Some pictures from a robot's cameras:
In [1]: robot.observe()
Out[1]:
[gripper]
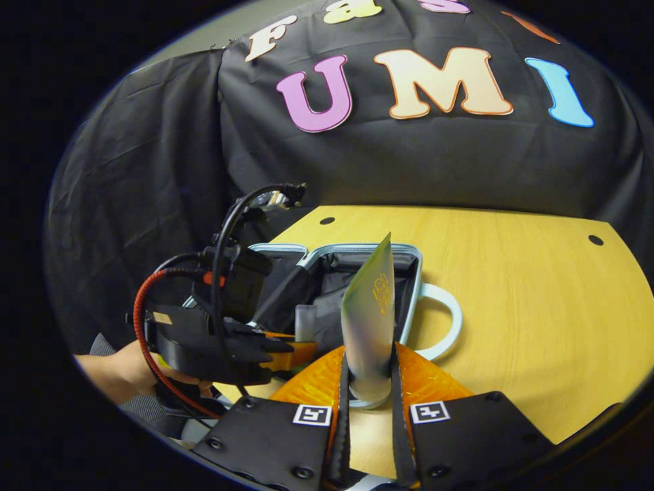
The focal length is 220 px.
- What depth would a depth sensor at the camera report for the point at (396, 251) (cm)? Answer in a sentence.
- The distance between the camera and the point at (396, 251) comes out to 40.3 centimeters.
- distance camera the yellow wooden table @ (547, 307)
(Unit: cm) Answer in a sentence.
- The range from the camera to the yellow wooden table @ (547, 307) is 22.2 centimeters.
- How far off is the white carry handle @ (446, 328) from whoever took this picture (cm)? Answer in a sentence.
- The z-distance from the camera to the white carry handle @ (446, 328) is 29.2 centimeters.
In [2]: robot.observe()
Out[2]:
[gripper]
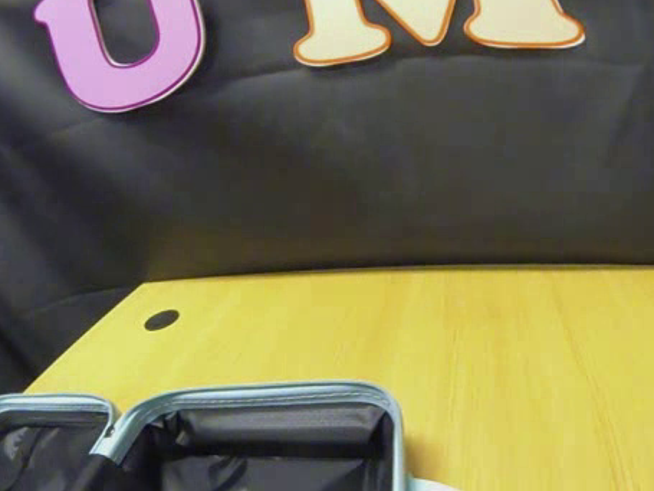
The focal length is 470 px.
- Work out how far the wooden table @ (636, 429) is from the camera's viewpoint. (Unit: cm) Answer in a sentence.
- The wooden table @ (636, 429) lies at roughly 31.0 centimeters from the camera.
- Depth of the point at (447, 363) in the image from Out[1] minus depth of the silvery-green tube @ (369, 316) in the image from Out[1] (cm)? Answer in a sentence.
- The depth gap between the silvery-green tube @ (369, 316) in the image from Out[1] and the farther point at (447, 363) in the image from Out[1] is 14.1 centimeters.
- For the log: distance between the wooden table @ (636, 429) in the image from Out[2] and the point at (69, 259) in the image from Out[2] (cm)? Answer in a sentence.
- The straight-line distance between the wooden table @ (636, 429) in the image from Out[2] and the point at (69, 259) in the image from Out[2] is 84.6 centimeters.
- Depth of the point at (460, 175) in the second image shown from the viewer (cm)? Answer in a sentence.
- The point at (460, 175) in the second image shown sits 58.4 centimeters from the camera.
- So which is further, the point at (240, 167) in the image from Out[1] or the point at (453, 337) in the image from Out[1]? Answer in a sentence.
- Looking at the point at (240, 167) in the image from Out[1] and the point at (453, 337) in the image from Out[1], the one further back is the point at (240, 167) in the image from Out[1].
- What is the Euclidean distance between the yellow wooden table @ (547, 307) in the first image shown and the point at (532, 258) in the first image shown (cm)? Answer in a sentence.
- Going straight from the yellow wooden table @ (547, 307) in the first image shown to the point at (532, 258) in the first image shown covers 16.5 centimeters.
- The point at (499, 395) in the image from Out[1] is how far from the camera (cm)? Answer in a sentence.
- The depth of the point at (499, 395) in the image from Out[1] is 4.8 centimeters.
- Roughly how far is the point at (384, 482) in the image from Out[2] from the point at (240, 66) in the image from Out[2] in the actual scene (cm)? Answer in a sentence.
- Between the point at (384, 482) in the image from Out[2] and the point at (240, 66) in the image from Out[2], the distance is 55.8 centimeters.
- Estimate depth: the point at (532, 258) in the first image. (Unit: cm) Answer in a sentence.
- The picture puts the point at (532, 258) in the first image at a depth of 33.1 centimeters.
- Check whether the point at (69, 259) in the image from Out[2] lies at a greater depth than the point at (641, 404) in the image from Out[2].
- yes
